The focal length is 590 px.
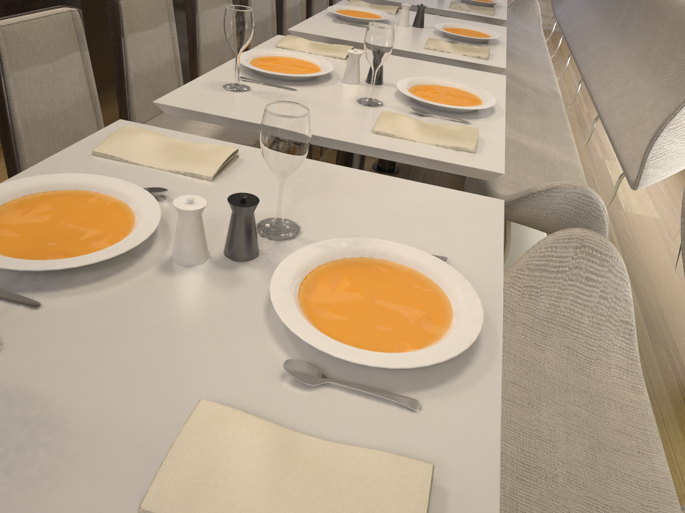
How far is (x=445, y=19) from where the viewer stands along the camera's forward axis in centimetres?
324

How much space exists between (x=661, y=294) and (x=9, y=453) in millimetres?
2526

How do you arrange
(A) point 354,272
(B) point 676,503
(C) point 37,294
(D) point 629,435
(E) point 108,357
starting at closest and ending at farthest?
(E) point 108,357 → (C) point 37,294 → (A) point 354,272 → (B) point 676,503 → (D) point 629,435

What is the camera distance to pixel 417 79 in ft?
6.47

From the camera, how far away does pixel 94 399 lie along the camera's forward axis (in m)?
0.69

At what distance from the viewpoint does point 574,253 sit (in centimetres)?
137

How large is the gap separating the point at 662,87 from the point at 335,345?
206 cm

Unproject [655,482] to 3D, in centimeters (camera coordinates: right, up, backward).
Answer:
(58, -46, -109)

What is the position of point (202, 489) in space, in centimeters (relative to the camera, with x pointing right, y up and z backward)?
(-14, -26, -59)

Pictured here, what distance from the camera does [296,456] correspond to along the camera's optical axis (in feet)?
2.10

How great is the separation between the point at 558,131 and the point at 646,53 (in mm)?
484

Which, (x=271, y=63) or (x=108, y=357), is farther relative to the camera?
(x=271, y=63)

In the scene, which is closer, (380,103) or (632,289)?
(380,103)

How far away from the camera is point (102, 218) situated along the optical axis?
100 centimetres

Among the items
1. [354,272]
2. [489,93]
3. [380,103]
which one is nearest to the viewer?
[354,272]

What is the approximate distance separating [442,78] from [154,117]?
1112 millimetres

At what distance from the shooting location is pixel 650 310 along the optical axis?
237cm

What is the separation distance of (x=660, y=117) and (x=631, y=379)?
1.19 m

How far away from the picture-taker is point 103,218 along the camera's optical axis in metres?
1.01

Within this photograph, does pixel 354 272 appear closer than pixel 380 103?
Yes

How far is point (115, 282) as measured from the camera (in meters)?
0.89

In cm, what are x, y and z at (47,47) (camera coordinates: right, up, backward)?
(-84, 53, -169)

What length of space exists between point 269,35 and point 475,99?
1853 millimetres
